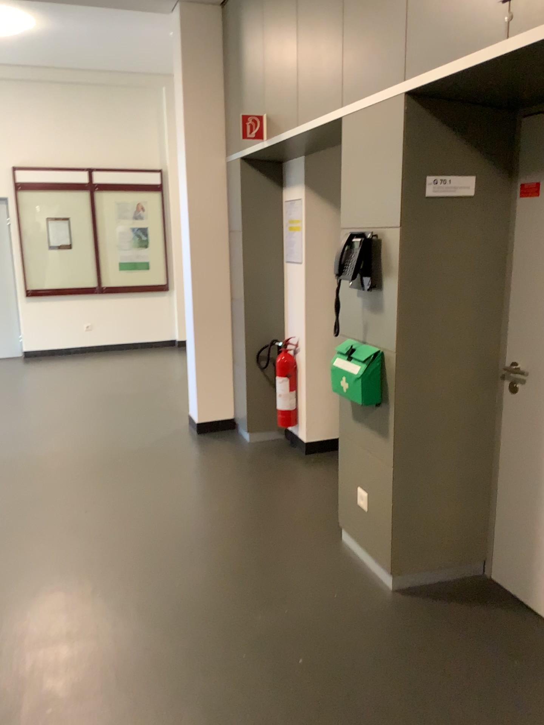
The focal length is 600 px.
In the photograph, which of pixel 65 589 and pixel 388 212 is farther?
pixel 65 589

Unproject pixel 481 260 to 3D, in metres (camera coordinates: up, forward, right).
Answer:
(0.39, 2.48, 0.87)

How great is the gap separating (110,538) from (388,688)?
167 centimetres

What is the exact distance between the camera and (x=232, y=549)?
3.07 metres

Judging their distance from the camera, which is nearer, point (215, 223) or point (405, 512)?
point (405, 512)

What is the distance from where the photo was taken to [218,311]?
179 inches

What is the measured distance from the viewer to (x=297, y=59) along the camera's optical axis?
10.2 feet

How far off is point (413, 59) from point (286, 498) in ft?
8.22

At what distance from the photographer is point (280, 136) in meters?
3.32

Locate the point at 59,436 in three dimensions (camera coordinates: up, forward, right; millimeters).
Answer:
(-656, 4836, -1698)

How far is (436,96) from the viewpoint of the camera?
2.26 metres

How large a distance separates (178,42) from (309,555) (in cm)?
356

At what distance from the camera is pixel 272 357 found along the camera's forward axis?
14.3 ft

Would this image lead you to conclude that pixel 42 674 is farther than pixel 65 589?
No

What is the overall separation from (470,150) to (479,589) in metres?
1.89

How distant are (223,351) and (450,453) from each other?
2.31 m

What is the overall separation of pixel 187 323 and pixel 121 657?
2.75m

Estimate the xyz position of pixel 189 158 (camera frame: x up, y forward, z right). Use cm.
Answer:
(144, 441, -59)

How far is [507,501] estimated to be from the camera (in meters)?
2.61

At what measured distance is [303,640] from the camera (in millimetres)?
2393

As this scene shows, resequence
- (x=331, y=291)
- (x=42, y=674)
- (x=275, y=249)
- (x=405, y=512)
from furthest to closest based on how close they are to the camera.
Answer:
(x=275, y=249) > (x=331, y=291) > (x=405, y=512) > (x=42, y=674)

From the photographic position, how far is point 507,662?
225 centimetres

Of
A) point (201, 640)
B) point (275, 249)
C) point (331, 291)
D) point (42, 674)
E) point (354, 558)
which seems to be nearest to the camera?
point (42, 674)
